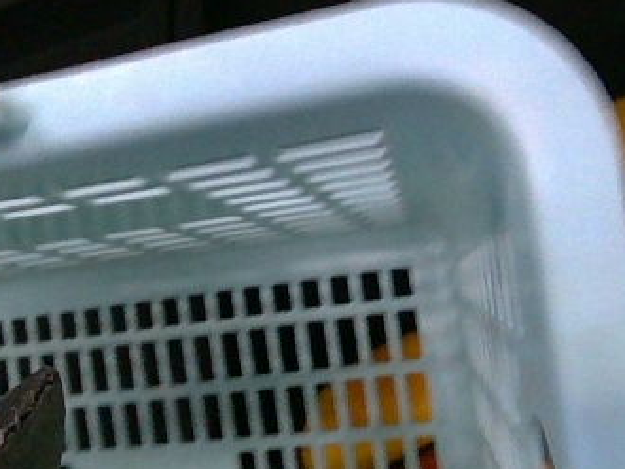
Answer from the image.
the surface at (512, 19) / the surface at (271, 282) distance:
24 centimeters
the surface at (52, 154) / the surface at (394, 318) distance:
23 centimeters
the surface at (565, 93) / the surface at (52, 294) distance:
31 centimeters
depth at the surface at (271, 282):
36 centimeters
